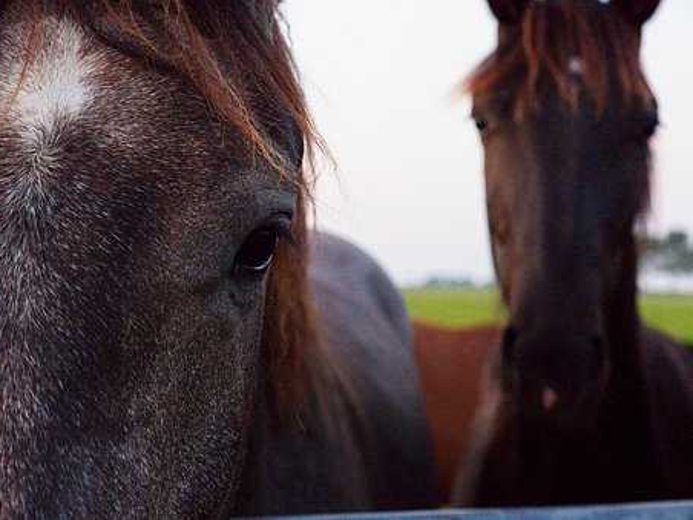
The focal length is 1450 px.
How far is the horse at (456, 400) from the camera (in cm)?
250.7
